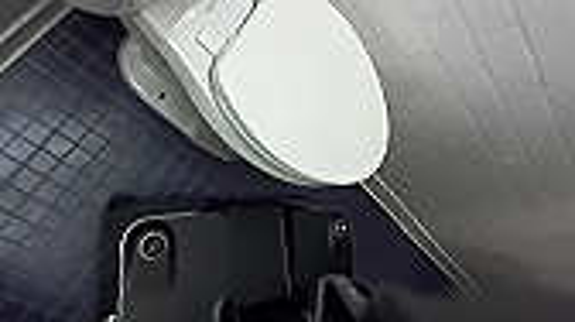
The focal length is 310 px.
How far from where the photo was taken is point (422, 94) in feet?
2.600

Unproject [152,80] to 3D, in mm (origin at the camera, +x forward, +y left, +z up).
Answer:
(874, 375, 256)

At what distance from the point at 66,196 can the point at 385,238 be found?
1.322 m

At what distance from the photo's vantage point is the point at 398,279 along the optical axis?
1.577 m

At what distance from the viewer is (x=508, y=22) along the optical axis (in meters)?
0.542

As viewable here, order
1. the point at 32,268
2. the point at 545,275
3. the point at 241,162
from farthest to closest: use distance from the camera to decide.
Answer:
the point at 545,275 > the point at 241,162 > the point at 32,268

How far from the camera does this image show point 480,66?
0.642 m

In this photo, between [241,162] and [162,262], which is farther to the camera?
[241,162]

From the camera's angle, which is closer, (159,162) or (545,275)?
(159,162)

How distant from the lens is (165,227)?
25.18 inches

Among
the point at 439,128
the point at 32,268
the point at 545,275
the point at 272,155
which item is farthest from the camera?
the point at 545,275

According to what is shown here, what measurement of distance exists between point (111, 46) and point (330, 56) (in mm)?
617

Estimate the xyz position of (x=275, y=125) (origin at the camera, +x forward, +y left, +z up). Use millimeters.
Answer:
(562, 14, 82)

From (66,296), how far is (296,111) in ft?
2.415

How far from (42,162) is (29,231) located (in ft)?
0.547

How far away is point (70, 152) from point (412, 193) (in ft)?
3.957

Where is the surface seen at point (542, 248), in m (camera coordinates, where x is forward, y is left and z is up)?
(1.112, -0.950, -0.288)

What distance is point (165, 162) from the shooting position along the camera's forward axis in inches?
36.16

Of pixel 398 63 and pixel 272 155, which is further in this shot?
pixel 398 63

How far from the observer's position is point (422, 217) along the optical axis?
1.432 m

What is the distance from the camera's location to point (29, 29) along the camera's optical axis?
2.412ft

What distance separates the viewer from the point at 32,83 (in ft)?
2.421

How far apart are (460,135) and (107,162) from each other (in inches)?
38.28
